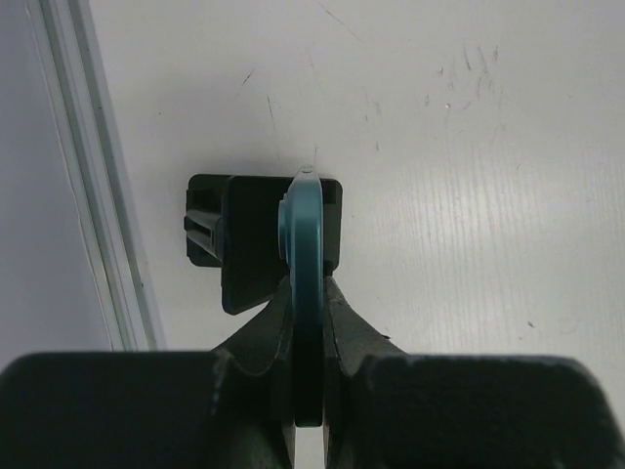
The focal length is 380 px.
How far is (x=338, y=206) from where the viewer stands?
0.281 meters

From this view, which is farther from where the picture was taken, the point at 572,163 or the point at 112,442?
the point at 572,163

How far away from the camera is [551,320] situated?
0.299 meters

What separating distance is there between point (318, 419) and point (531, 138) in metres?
0.267

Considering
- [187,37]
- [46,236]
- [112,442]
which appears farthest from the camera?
[46,236]

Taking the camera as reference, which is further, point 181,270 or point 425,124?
point 181,270

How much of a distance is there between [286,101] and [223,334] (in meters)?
0.187

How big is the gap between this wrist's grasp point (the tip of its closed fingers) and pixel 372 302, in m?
0.161

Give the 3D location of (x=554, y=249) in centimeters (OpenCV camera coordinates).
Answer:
(18.3, 0.7, 29.0)

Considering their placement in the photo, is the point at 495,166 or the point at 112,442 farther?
the point at 495,166

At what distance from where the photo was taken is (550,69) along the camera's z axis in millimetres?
270

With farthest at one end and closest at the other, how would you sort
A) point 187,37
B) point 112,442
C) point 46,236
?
point 46,236, point 187,37, point 112,442

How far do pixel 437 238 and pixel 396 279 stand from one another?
0.145 feet

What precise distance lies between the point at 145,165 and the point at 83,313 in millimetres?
139

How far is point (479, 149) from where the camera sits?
280 millimetres

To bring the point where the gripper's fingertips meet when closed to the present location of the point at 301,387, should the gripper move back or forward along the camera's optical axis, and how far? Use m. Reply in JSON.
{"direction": "back", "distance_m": 0.049}

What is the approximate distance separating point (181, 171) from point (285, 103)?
0.309 ft

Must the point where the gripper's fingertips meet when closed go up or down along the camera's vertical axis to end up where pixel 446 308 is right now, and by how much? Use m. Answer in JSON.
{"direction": "down", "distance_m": 0.036}

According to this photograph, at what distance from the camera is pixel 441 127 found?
27.9cm

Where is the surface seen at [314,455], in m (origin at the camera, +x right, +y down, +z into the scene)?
(0.000, 0.182, 0.322)

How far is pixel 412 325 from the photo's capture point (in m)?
0.303

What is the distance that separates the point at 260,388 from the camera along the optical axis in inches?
1.86

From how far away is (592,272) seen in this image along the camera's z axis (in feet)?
0.958

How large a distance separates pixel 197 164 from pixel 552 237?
27.4 centimetres

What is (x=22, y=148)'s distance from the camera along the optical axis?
11.21 inches

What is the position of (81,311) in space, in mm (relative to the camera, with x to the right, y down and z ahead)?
(-196, 59, 320)

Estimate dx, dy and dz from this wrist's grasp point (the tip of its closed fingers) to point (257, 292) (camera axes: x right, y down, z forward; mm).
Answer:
(-30, 11, 60)
